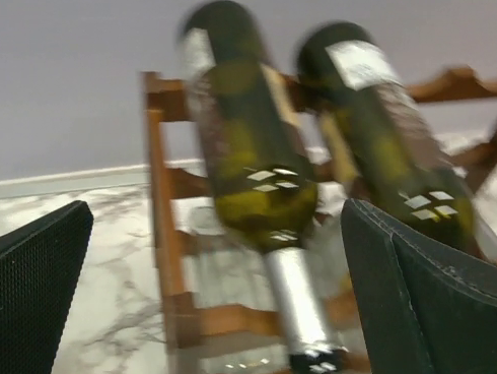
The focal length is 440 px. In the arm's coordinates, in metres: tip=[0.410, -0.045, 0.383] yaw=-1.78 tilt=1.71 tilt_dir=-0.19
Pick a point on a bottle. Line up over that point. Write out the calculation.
Bottle: pixel (263, 187)
Going straight down, the gripper lands at: (201, 349)
Offset right in the image ≈ 0.032 m
Offset up in the image ≈ 0.086 m
Image right, in the arm's axes = (cos(yaw), sin(yaw)) = (cos(-1.78), sin(-1.78)) = (-0.208, -0.978)
Image up, in the arm's axes = (-sin(yaw), cos(yaw)) = (0.978, -0.208)
Move = offset right · image right + offset up · image up = 0.032 · (-0.208, -0.978) + 0.086 · (0.978, -0.208) = (0.077, -0.049) m
New position = tip + move = (0.410, -0.045) + (0.077, -0.049) = (0.487, -0.094) m
Length of the move = √(0.077² + (-0.049)²) = 0.091 m
Lined up before moving (within 0.02 m)? 0.091 ≥ 0.02, so no
